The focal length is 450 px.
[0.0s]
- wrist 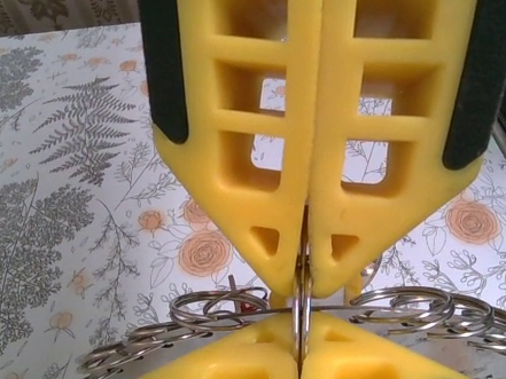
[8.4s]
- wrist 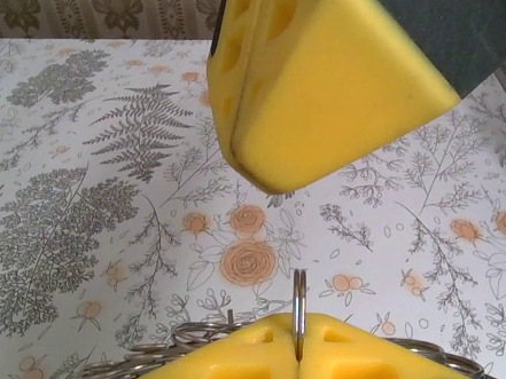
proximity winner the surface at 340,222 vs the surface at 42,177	surface at 340,222
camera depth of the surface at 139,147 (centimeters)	42
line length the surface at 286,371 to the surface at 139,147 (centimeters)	37
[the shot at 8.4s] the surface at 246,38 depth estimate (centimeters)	9
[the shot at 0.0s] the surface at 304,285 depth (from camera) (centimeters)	8
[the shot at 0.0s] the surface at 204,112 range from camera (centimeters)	7
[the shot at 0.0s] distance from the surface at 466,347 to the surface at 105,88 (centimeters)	46
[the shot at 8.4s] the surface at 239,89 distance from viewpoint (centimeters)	9
